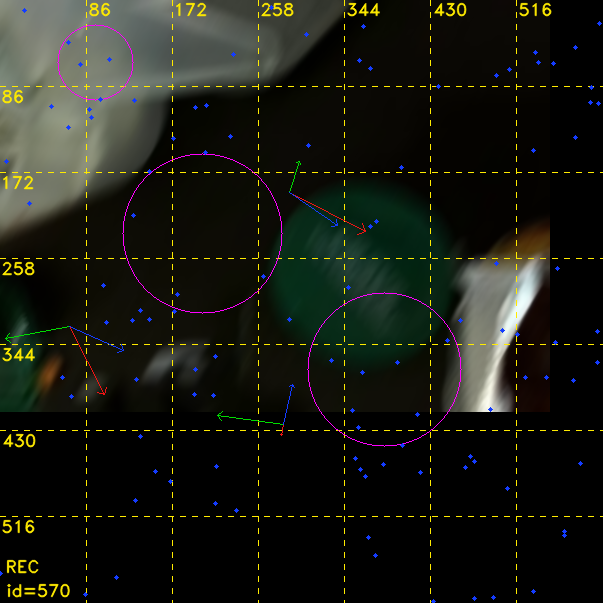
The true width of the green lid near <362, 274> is 0.087 m.
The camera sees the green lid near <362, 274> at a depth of 0.272 m.
